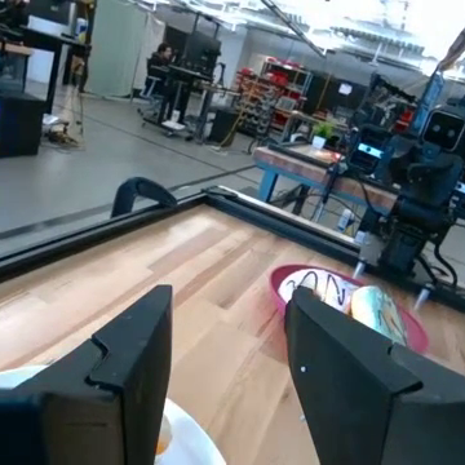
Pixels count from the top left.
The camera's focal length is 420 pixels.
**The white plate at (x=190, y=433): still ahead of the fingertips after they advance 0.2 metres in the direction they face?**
No

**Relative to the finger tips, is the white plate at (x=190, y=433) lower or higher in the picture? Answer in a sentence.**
In the picture, the white plate at (x=190, y=433) appears lower than the finger tips.

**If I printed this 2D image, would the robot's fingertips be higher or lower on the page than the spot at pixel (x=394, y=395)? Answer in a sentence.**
In the 2D image, the robot's fingertips appear higher than the spot at pixel (x=394, y=395).

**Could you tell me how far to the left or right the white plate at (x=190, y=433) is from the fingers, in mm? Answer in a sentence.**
The lateral move that lines the hand up with the white plate at (x=190, y=433) is 16 millimetres left.

